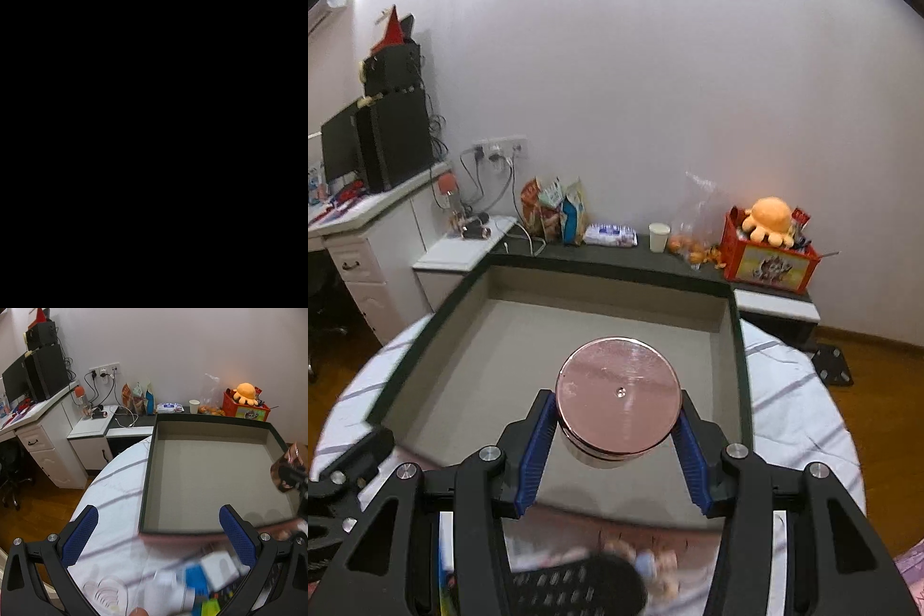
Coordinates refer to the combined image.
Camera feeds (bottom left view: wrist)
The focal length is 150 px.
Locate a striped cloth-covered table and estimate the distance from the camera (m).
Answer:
(118, 478), 0.261 m

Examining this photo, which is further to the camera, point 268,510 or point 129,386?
point 129,386

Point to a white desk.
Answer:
(30, 412)

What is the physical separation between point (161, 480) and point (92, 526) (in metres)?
0.163

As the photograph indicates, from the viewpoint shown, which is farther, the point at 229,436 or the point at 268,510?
the point at 229,436

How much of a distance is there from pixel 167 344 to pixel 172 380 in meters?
0.281

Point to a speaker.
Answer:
(47, 372)

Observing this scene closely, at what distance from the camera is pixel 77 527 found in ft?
0.252

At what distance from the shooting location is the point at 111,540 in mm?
184

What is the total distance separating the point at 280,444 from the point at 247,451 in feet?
0.277

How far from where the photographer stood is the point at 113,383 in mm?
966

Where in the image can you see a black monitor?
(15, 379)

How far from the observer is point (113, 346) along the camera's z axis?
2.477ft

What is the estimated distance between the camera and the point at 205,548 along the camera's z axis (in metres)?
0.166

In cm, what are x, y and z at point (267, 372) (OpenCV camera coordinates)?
(88.8, -71.6, 72.2)

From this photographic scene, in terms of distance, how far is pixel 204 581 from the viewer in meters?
0.125

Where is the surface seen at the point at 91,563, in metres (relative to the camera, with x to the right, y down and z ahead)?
(-0.090, 0.144, 0.157)

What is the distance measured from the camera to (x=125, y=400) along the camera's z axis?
972mm

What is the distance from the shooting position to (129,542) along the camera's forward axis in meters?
0.182

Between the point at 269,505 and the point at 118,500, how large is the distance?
0.263 meters

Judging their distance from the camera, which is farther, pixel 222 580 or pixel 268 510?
pixel 268 510
